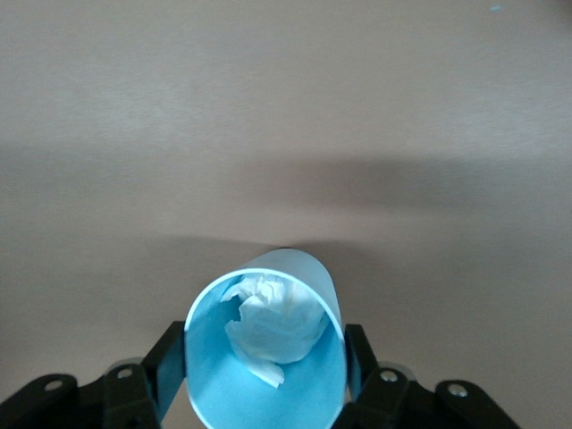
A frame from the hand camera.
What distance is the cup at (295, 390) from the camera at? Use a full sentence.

The z-distance from the camera to the cup at (295, 390) is 17.1 cm.

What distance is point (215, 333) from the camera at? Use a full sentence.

The z-distance from the camera to point (215, 333) is 17.2 cm.

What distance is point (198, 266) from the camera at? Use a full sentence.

The z-distance from the camera to point (198, 266) is 21.8 cm.

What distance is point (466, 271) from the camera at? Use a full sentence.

The z-distance from the camera to point (466, 271) is 21.9 cm.

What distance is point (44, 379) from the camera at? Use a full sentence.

The z-distance from the camera to point (44, 379) is 10.2 cm.

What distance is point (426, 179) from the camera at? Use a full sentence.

The z-distance from the camera to point (426, 179) is 20.7 cm.

